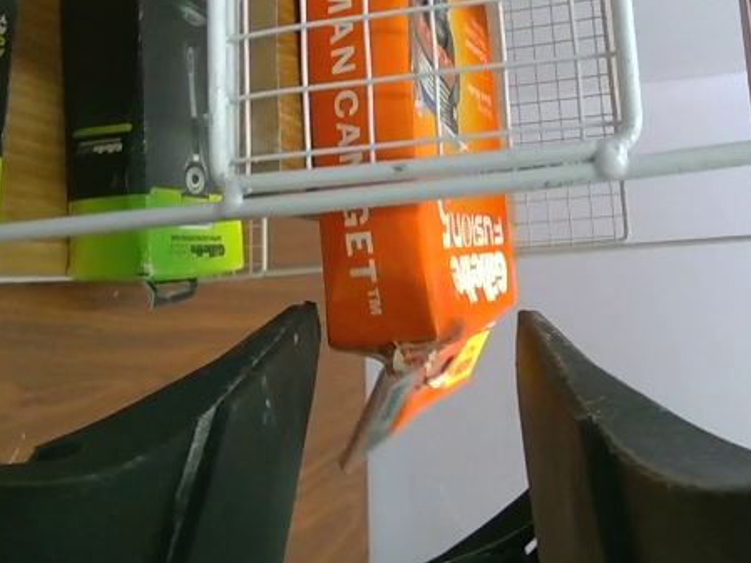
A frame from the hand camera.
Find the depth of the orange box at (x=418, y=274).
13.1 cm
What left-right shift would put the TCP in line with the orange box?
0.2 cm to the right
